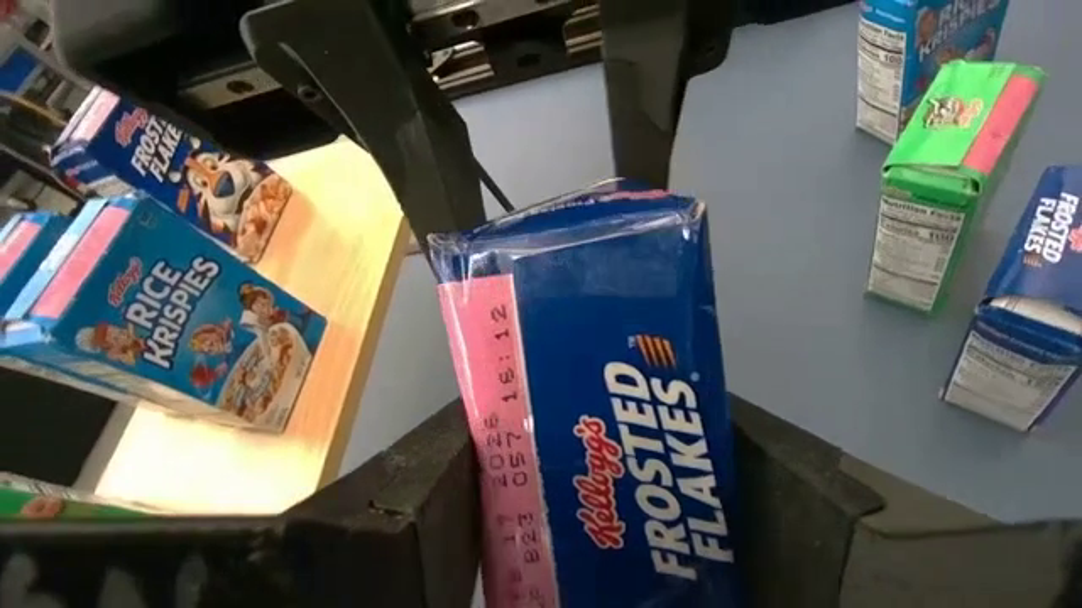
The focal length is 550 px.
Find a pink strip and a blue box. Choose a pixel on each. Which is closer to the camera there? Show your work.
Pink strip: pixel (479, 304), depth ≈ 7.9 cm
Blue box: pixel (144, 314), depth ≈ 24.0 cm
Depths: 7.9 < 24.0
Closer: pink strip
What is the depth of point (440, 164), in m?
0.113
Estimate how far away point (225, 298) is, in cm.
27.5
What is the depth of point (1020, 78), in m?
0.243
